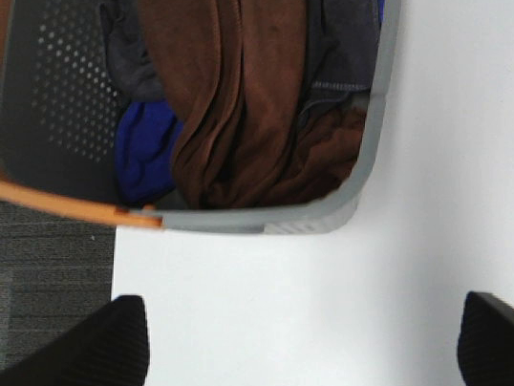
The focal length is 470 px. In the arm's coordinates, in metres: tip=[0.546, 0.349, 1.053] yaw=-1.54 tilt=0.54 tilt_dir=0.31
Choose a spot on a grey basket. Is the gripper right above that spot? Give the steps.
Grey basket: pixel (368, 139)
Where the gripper would land: (352, 291)
Gap right in the picture ~ 0.017 m
Gap up in the picture ~ 0.095 m
Picture right, in the arm's axes = (cos(yaw), sin(yaw)) = (cos(-1.54), sin(-1.54)) = (0.031, -1.000)
Picture up, in the arm's axes = (-sin(yaw), cos(yaw)) = (1.000, 0.031)
Move = gap right * picture right + gap up * picture up = 0.017 * (0.031, -1.000) + 0.095 * (1.000, 0.031) = (0.096, -0.014) m
New position = tip + move = (0.546, 0.349) + (0.096, -0.014) = (0.642, 0.335) m
Distance to move = sqrt(0.096**2 + (-0.014)**2) = 0.097 m
Lined up (within 0.02 m)? 0.097 >= 0.02, so no
